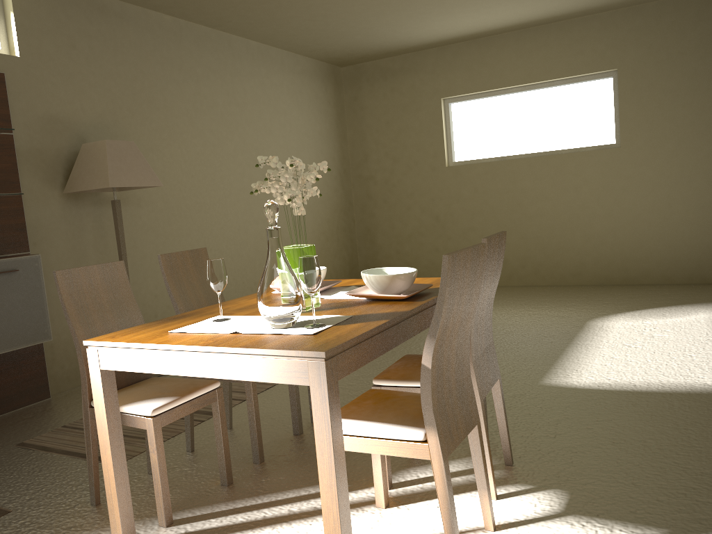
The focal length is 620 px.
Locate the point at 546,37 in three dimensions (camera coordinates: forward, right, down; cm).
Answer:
(698, 216, -260)

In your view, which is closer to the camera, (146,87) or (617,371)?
(617,371)

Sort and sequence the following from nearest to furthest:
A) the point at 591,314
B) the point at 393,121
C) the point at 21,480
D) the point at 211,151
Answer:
1. the point at 21,480
2. the point at 591,314
3. the point at 211,151
4. the point at 393,121

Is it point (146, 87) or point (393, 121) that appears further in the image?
point (393, 121)

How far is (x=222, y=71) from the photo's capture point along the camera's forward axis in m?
6.14

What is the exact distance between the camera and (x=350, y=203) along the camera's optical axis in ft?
27.4

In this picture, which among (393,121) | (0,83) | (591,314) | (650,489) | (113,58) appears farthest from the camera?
(393,121)

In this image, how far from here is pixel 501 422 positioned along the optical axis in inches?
105

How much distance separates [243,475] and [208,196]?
3.61 meters

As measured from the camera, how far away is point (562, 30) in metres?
6.89

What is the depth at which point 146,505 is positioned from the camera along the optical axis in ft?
8.52

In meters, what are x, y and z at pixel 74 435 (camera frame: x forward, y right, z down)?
(3.54, -1.62, 0.97)

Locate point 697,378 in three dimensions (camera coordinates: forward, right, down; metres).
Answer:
(3.59, 1.99, 0.65)

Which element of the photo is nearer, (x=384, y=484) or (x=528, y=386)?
(x=384, y=484)

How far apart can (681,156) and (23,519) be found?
260 inches

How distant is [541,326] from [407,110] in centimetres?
374

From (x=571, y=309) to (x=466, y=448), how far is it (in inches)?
134

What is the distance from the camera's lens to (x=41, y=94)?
14.5ft

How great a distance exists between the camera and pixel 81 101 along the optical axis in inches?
185

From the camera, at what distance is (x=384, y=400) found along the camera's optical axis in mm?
2172

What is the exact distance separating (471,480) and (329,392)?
1.15 metres

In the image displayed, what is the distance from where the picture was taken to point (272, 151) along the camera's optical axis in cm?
684

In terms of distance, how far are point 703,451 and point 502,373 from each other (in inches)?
58.5
